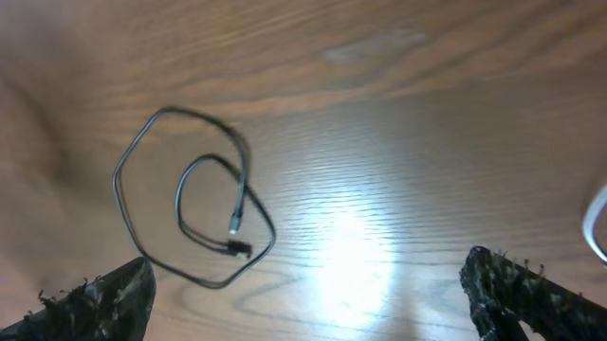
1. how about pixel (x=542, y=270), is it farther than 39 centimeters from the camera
no
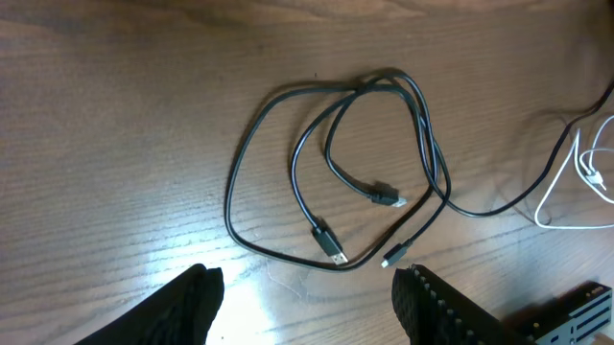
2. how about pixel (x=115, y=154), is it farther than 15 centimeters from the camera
yes
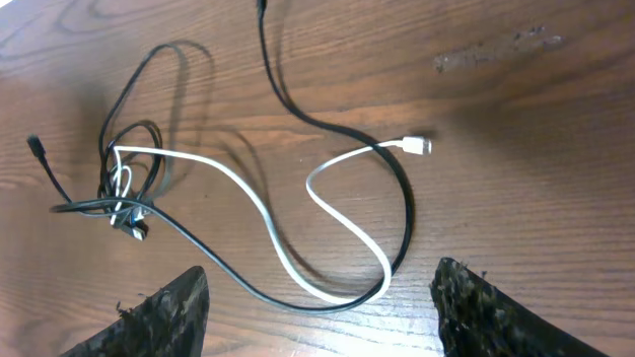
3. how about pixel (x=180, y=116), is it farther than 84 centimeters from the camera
no
